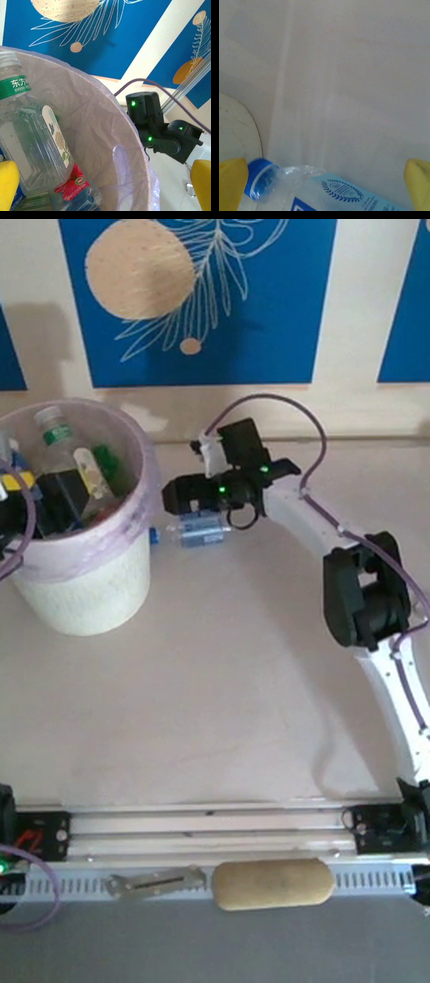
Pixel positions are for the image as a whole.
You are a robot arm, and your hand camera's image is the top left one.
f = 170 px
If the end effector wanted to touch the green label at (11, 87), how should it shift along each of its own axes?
left: 99 mm, then up: 9 mm, then forward: 104 mm
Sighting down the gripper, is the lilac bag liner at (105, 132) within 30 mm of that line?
no
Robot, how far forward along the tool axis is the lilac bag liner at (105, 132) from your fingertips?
137 mm
